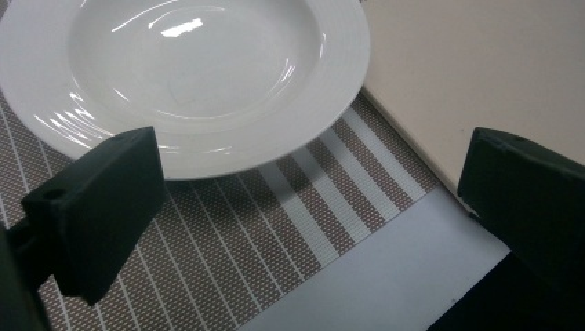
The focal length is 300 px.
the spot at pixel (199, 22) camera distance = 21.7 centimetres
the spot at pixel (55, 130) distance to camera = 14.3 centimetres
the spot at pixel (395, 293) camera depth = 15.5 centimetres
